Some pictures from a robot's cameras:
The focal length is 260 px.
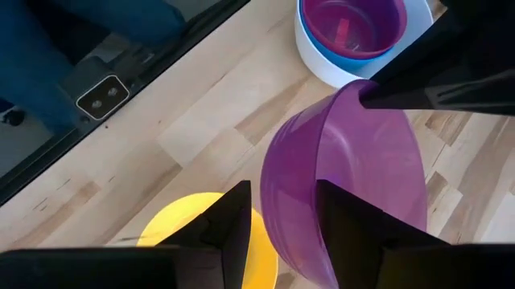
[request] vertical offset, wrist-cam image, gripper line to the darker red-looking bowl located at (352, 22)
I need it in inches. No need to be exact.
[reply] 3 inches up
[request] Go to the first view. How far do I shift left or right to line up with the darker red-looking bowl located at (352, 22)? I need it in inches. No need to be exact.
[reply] 4 inches to the right
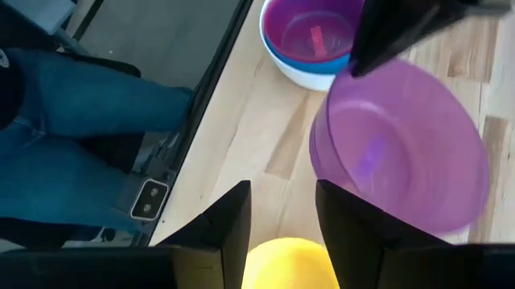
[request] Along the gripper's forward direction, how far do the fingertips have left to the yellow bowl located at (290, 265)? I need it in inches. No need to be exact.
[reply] 5 inches
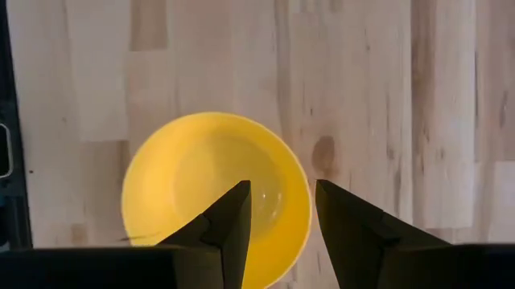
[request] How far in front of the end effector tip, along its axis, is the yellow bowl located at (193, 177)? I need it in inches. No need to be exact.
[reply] 4 inches
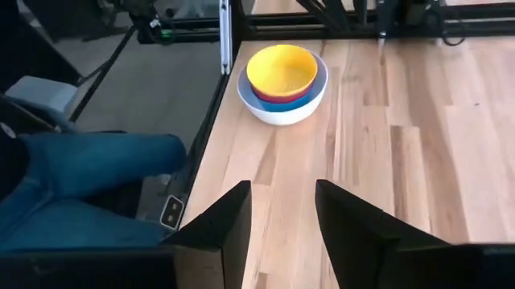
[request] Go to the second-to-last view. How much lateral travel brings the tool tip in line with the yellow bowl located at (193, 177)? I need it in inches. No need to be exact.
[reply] 3 inches to the left
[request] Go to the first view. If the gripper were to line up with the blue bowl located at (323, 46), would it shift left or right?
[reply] right
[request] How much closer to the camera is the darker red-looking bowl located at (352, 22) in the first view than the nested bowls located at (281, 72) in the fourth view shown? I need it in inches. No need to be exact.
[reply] 5 inches
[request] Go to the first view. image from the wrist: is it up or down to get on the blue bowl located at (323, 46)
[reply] up
